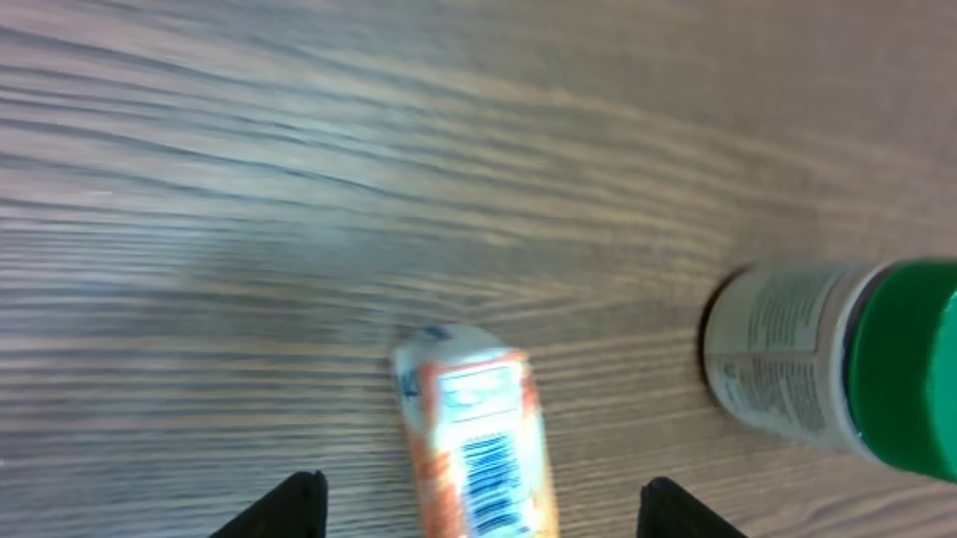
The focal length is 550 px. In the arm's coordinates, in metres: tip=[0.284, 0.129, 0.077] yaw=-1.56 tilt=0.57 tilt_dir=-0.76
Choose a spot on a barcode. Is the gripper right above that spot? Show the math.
Barcode: pixel (494, 477)
Spot straight below the gripper: (422, 447)
Offset right in the image ≈ 0.016 m
Offset up in the image ≈ -0.007 m
Image right, in the arm's axes = (cos(yaw), sin(yaw)) = (cos(-1.56), sin(-1.56)) = (0.011, -1.000)
Image up, in the arm's axes = (-sin(yaw), cos(yaw)) = (1.000, 0.011)
Move = offset right × image right + offset up × image up = 0.016 × (0.011, -1.000) + (-0.007) × (1.000, 0.011) = (-0.007, -0.016) m
Target = tip + move = (0.284, 0.129) + (-0.007, -0.016) = (0.277, 0.113) m
Distance to move = √((-0.007)² + (-0.016)²) = 0.017 m
Lined up (within 0.02 m)? 0.017 < 0.02, so yes
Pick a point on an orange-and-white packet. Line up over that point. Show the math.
Orange-and-white packet: pixel (467, 391)
Spot straight below the gripper: (422, 447)
Offset right in the image ≈ 0.009 m
Offset up in the image ≈ 0.014 m
Image right, in the arm's axes = (cos(yaw), sin(yaw)) = (cos(-1.56), sin(-1.56)) = (0.011, -1.000)
Image up, in the arm's axes = (-sin(yaw), cos(yaw)) = (1.000, 0.011)
Move = offset right × image right + offset up × image up = 0.009 × (0.011, -1.000) + 0.014 × (1.000, 0.011) = (0.014, -0.009) m
Target = tip + move = (0.284, 0.129) + (0.014, -0.009) = (0.298, 0.120) m
Distance to move = √(0.014² + (-0.009)²) = 0.017 m
Lined up already (within 0.02 m)? 0.017 < 0.02, so yes
